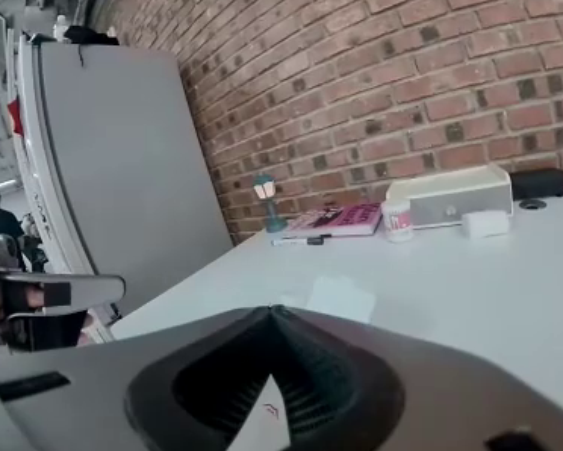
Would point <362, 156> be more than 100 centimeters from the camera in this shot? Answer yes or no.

no

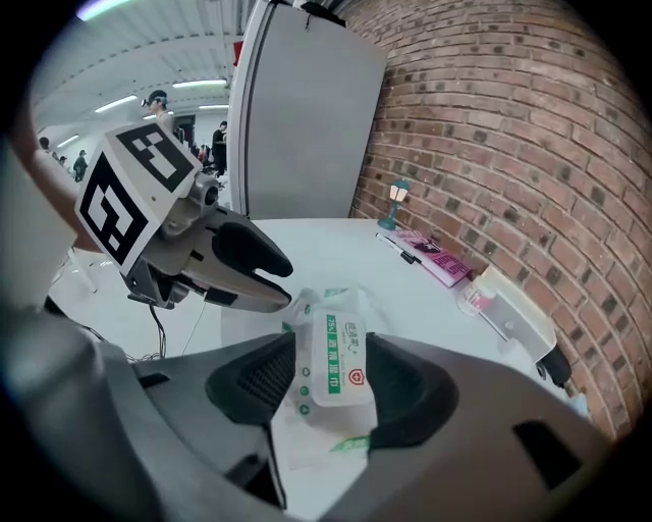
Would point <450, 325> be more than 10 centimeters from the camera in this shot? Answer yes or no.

yes

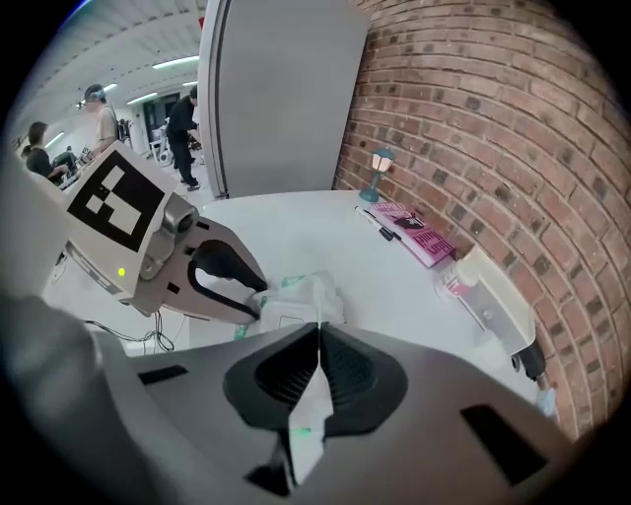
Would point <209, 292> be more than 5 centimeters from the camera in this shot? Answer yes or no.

yes

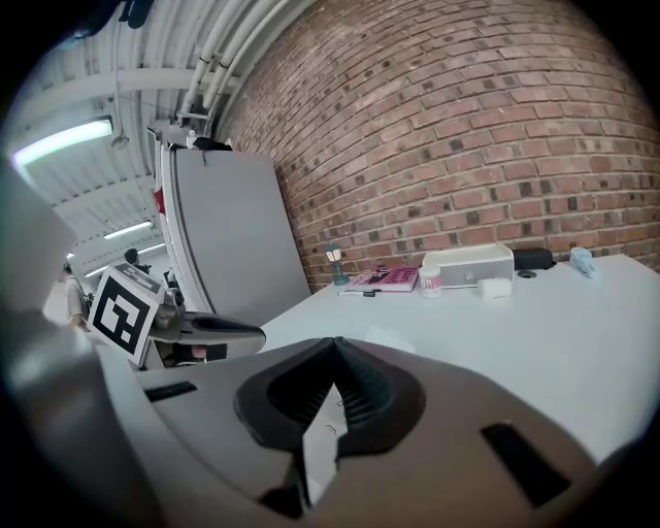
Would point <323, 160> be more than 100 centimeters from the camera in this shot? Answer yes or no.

no

